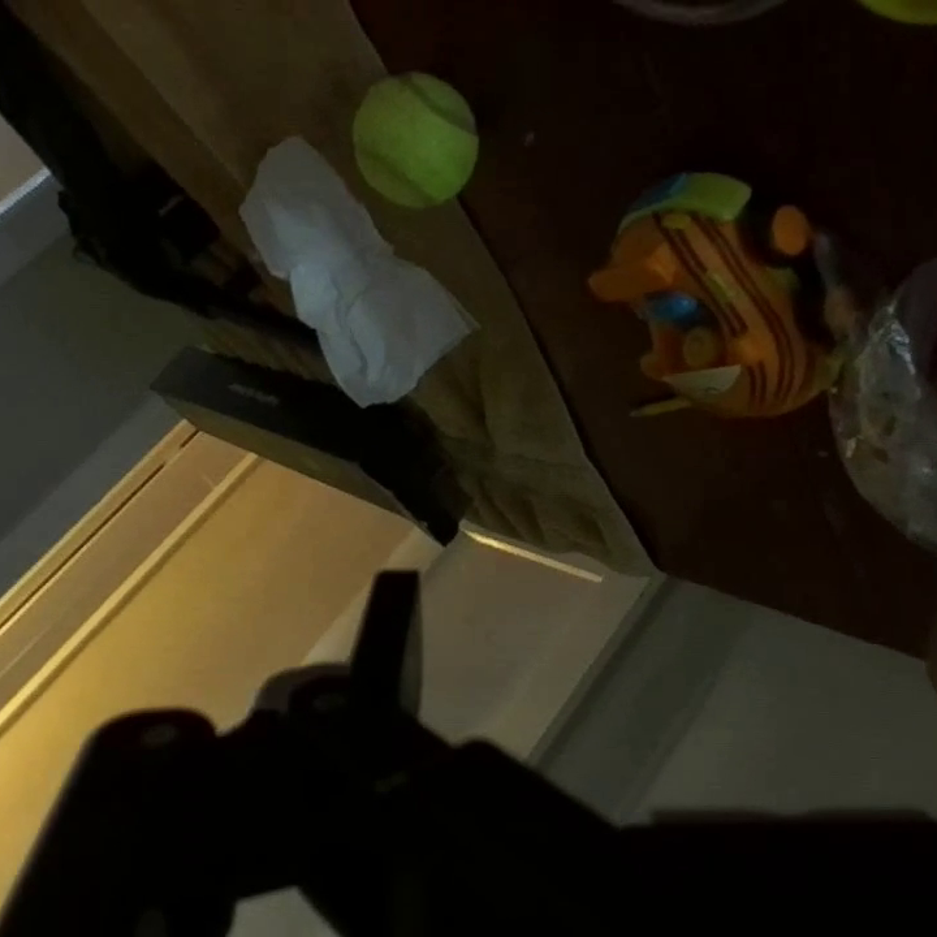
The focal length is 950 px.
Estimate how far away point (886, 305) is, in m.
0.367
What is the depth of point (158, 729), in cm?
10.6
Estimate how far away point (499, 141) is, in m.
0.499
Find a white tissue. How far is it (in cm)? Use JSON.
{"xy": [383, 314], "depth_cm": 62.7}
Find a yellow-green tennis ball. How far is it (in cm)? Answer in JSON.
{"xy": [411, 128], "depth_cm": 45.4}
